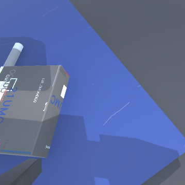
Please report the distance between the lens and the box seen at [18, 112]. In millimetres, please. Estimated at 146 millimetres.
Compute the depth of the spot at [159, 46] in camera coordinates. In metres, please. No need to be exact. The camera is 0.17 metres from the spot at [159, 46].
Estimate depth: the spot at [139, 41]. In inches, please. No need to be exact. That's 7 inches.
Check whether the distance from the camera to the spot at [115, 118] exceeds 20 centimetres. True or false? false
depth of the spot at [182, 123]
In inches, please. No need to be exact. It's roughly 5 inches from the lens.
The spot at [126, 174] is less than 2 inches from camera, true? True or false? false
